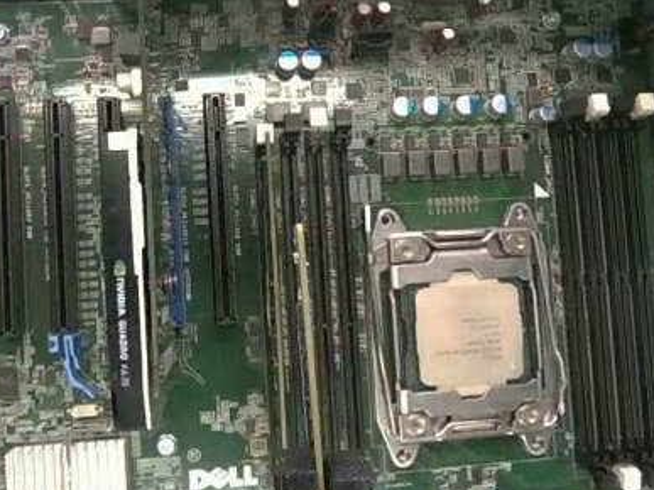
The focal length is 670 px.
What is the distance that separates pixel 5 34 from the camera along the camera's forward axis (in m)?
0.254

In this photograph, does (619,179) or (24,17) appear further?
(619,179)

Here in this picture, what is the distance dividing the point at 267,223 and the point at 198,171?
3.5 centimetres

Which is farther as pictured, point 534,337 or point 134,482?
point 534,337

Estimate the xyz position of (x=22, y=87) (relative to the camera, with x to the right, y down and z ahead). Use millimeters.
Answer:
(-121, -63, 255)

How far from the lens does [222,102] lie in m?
0.259

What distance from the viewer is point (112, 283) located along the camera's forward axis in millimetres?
192

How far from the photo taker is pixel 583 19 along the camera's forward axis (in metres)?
0.292

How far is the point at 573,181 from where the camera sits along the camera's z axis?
28.6cm

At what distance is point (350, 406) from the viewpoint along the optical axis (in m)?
0.269

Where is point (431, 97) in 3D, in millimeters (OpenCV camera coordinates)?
(42, -60, 273)

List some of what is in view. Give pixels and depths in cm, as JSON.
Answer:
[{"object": "processor", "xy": [467, 338], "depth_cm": 27.1}]

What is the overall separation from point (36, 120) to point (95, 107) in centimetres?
2.4

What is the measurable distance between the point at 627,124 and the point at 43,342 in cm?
25.2

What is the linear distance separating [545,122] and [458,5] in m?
0.061

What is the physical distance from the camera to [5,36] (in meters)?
0.254

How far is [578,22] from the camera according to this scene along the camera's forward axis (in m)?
0.292
